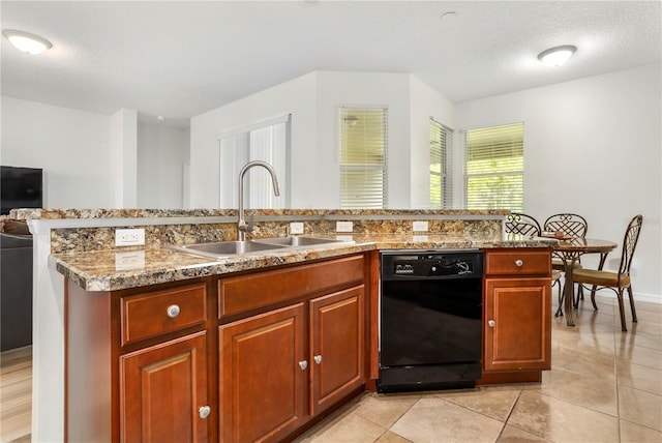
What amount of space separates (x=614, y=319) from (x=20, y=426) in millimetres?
4502

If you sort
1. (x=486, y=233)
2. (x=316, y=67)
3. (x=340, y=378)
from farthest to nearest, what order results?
(x=316, y=67) > (x=486, y=233) > (x=340, y=378)

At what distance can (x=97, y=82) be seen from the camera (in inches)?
165

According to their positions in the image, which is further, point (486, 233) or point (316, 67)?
point (316, 67)

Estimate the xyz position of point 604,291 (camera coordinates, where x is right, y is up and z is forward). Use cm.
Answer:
(327, -83, 402)

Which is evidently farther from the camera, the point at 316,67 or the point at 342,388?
the point at 316,67

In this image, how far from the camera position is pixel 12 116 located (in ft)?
15.6

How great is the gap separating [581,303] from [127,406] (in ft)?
14.2

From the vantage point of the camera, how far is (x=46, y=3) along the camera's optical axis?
263 centimetres

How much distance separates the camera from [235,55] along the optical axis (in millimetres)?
3469

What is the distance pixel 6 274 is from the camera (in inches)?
91.3

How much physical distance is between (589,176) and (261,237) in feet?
13.5

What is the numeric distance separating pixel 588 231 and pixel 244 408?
4489 millimetres

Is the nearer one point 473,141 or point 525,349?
point 525,349

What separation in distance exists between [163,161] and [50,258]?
5.67 meters

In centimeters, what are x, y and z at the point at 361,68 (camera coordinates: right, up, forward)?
(34, 170, 375)

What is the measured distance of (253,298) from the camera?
4.18ft

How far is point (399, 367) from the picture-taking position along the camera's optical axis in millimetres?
1878

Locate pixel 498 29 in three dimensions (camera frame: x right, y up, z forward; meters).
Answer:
(1.48, 1.69, 2.97)

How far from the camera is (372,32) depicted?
3012mm

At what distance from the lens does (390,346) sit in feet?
6.07

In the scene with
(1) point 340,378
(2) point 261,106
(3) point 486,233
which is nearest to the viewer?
(1) point 340,378

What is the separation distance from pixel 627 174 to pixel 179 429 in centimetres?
491
